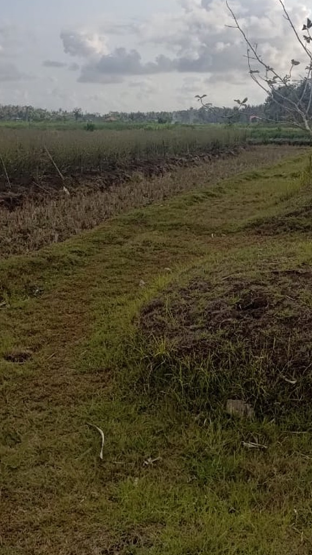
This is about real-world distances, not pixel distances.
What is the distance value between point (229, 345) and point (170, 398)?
441 millimetres

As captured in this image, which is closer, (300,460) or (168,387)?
(300,460)

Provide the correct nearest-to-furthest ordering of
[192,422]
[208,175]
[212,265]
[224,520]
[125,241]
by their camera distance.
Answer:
1. [224,520]
2. [192,422]
3. [212,265]
4. [125,241]
5. [208,175]

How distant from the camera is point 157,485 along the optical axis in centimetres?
257

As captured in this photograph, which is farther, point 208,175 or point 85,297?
point 208,175

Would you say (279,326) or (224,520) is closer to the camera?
(224,520)

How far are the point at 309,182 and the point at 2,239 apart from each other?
17.7ft

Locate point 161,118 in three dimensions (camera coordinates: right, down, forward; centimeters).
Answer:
(51, -1498, 5271)

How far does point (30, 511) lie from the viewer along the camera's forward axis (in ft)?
8.00

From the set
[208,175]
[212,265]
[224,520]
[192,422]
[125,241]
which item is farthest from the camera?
[208,175]

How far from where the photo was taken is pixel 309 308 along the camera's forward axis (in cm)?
345

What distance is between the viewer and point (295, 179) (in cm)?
1066

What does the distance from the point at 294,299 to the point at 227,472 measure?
129 cm

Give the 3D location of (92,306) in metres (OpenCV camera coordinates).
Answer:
(-0.52, 0.23, 4.72)

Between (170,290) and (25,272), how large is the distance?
179cm

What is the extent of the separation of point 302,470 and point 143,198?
778cm

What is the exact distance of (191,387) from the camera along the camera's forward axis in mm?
3243

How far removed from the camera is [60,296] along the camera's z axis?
498cm

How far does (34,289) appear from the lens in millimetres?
5144

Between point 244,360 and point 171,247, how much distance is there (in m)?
3.39

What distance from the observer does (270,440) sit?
2.87 m

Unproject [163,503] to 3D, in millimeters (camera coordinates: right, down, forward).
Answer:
(31, 937, 2460)

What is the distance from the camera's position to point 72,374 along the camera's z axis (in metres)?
3.65
